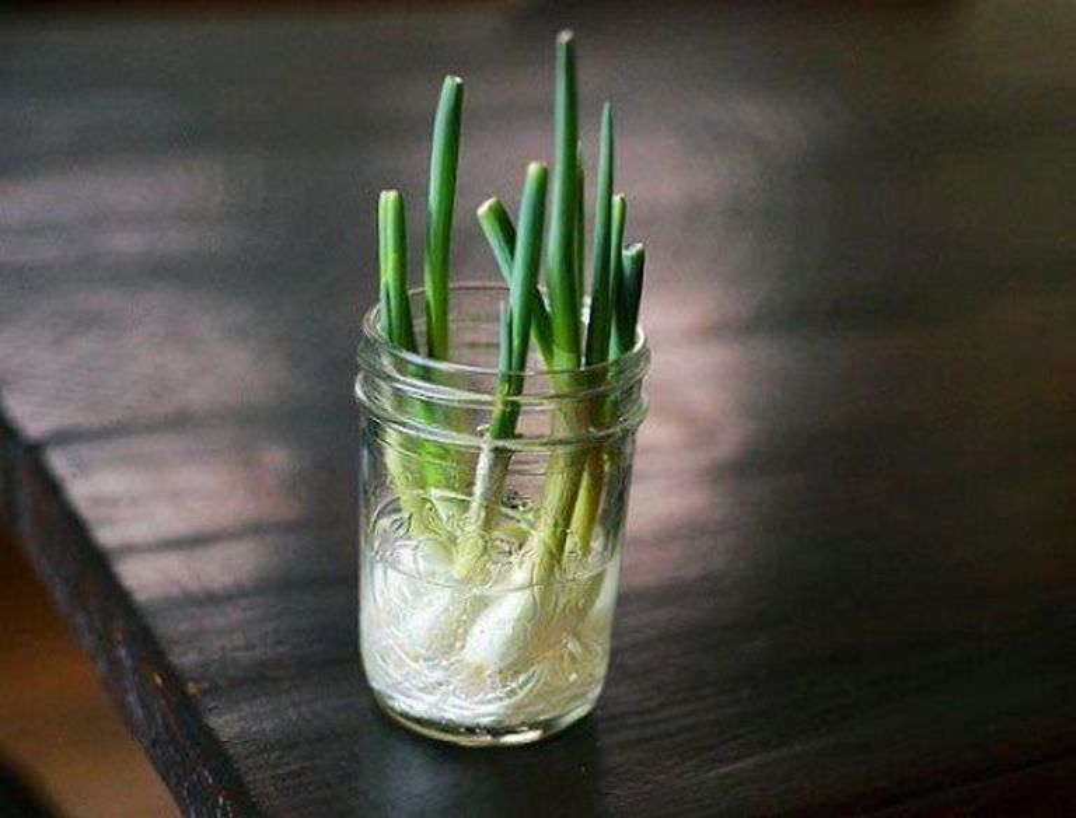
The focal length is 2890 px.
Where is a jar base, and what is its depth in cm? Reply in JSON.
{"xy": [484, 730], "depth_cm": 74.9}
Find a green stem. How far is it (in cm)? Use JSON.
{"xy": [506, 376], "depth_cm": 72.0}
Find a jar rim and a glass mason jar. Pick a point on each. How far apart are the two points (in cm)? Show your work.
Jar rim: at (482, 370), depth ≈ 71.6 cm
Glass mason jar: at (491, 528), depth ≈ 73.0 cm
Difference in the image plane ≈ 4.0 cm
Depth difference = 73.0 - 71.6 = 1.4 cm
Distance = √(difference in the image plane² + depth difference²) = √(4.0² + 1.4²) = 4.2 cm
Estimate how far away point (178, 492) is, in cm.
89.2
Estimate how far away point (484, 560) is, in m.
0.731
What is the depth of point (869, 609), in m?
0.839
